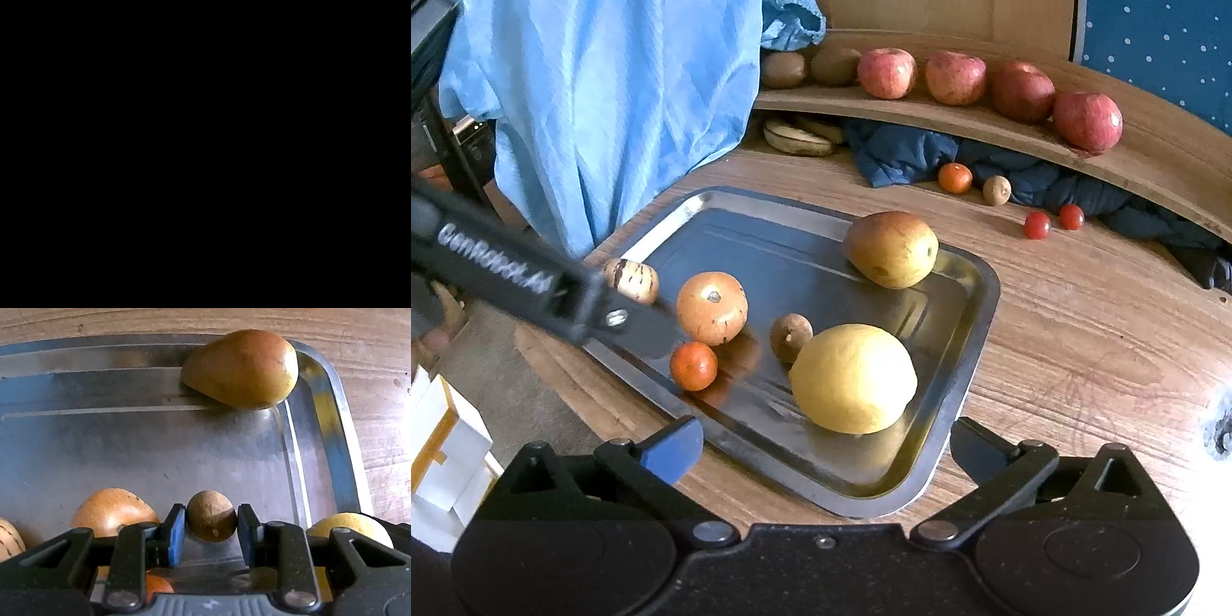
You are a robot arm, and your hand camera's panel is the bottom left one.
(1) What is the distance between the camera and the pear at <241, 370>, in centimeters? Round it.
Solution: Looks like 17 centimeters.
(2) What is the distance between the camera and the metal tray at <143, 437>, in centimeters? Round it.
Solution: Looks like 19 centimeters.
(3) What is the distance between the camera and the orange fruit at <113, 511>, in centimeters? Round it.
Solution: Looks like 14 centimeters.
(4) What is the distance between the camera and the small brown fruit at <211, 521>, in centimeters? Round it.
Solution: Looks like 14 centimeters.
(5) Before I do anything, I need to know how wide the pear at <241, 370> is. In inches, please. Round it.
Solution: Maybe 2 inches.
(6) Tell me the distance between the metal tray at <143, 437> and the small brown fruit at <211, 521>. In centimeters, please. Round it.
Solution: I'd say 8 centimeters.
